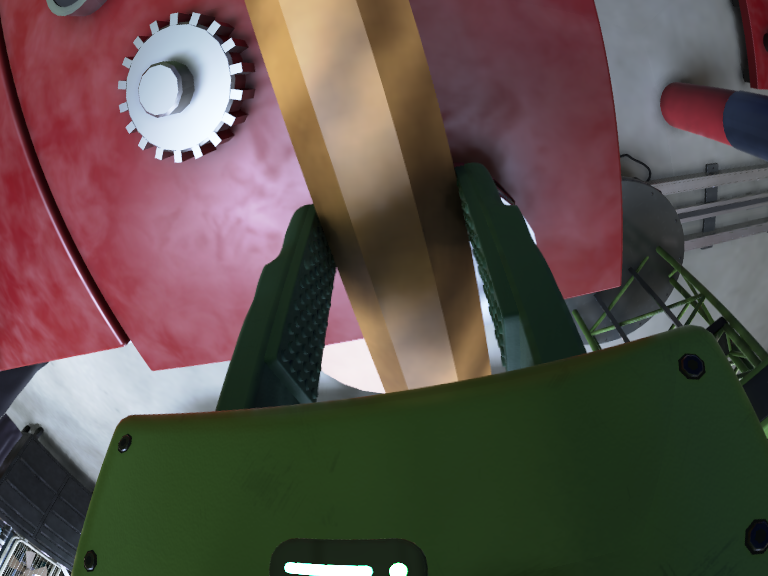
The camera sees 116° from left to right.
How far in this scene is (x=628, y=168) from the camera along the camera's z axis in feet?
3.153

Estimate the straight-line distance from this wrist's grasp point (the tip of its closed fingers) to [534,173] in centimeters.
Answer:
13.4

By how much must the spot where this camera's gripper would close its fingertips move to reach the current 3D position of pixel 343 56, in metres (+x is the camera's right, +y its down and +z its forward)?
(-0.014, -0.026, -0.054)

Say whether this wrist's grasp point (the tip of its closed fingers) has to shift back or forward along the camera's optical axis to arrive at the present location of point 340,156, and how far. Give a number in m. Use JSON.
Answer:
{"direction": "back", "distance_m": 0.040}

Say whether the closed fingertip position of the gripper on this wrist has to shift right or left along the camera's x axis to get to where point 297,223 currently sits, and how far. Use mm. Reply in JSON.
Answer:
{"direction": "left", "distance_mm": 32}

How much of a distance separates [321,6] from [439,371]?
0.128 m

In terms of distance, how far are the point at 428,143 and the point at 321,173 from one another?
0.033 meters

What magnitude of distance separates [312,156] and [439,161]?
0.039m

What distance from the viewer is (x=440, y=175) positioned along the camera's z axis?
112 mm

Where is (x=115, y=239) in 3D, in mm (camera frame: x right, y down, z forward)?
(-239, -43, 276)

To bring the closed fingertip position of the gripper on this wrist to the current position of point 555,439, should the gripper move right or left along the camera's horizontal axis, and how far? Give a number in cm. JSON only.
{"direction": "right", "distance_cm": 1.7}

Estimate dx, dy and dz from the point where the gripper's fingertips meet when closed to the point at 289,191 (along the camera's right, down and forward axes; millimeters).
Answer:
(-68, -31, 105)

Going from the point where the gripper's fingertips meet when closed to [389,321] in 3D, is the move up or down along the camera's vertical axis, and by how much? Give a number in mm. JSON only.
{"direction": "down", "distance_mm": 47}

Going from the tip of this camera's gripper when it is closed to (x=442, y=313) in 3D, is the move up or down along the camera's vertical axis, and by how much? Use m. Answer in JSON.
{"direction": "down", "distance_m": 0.044}

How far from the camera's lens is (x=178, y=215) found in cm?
26.1

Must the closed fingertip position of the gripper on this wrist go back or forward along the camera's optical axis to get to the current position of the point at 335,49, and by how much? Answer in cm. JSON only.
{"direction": "back", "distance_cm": 5.5}

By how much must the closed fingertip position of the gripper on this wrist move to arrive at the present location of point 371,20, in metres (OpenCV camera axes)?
(-0.007, -0.036, -0.058)

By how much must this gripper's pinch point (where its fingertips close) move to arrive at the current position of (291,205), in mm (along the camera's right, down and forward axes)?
(-67, -22, 110)

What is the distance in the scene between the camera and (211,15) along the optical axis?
0.185 metres

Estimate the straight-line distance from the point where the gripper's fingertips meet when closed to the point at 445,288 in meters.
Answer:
0.043
